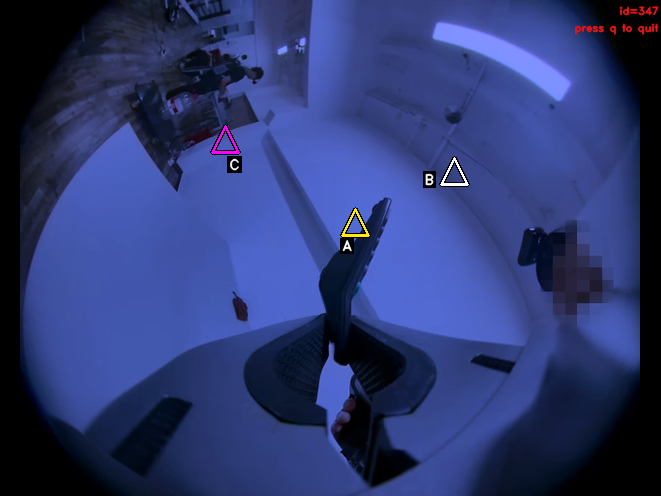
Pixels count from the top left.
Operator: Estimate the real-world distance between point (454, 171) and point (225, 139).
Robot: about 256.1 cm
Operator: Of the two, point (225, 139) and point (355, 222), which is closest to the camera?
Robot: point (355, 222)
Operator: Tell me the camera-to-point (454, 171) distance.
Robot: about 110.4 cm
